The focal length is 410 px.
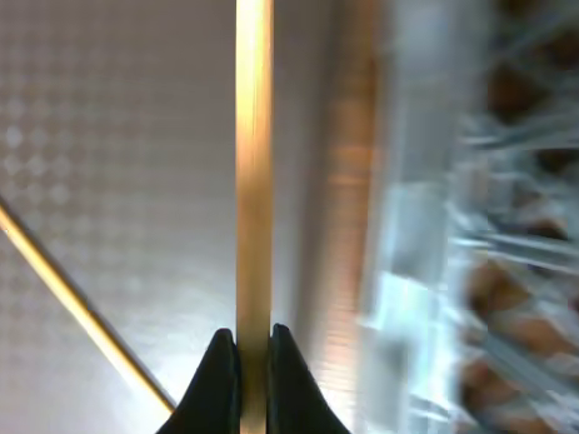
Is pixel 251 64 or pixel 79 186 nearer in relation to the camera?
pixel 251 64

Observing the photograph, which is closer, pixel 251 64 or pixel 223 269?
pixel 251 64

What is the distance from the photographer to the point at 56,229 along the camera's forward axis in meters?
0.247

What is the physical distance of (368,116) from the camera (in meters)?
0.239

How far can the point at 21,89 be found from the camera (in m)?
0.243

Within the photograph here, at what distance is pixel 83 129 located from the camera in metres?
0.244

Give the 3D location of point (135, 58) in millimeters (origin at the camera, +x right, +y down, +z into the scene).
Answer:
(-95, -99, 241)

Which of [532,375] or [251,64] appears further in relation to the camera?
[532,375]

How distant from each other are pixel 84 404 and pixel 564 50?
35.3cm

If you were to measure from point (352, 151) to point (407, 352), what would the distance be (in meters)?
0.120

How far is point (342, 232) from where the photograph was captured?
0.241 metres

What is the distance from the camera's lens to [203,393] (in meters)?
0.063

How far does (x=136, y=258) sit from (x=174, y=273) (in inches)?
1.02

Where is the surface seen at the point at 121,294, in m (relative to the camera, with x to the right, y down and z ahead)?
(-0.107, 0.049, 0.249)

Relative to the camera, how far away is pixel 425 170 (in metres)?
0.237

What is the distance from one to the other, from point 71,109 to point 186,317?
0.151 metres

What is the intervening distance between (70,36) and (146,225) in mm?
130

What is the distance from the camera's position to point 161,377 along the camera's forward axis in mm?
251

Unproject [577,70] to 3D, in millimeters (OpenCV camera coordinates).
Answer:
(153, -79, 233)

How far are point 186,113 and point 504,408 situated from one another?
9.94 inches

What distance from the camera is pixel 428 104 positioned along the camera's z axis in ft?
0.773
